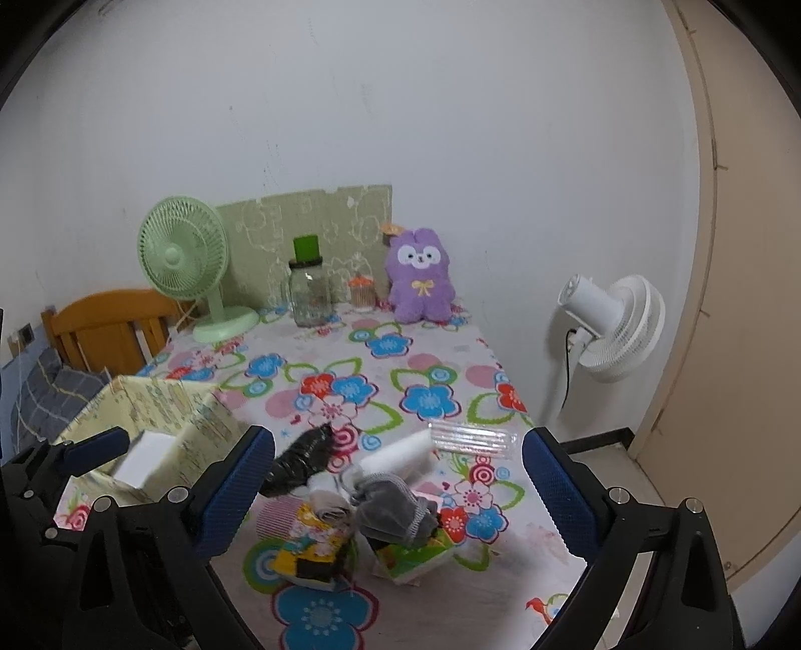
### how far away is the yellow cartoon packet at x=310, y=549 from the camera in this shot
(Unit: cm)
Depth: 19.9 centimetres.

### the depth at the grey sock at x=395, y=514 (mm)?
Estimated at 181 millimetres.

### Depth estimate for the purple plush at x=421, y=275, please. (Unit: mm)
I'd estimate 615 millimetres.

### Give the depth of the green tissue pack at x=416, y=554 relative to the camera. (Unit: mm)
It's 189 millimetres away.

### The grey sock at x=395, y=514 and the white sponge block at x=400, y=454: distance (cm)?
That's roughly 5.3 centimetres.

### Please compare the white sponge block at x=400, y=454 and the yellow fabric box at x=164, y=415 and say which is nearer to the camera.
The white sponge block is in front.

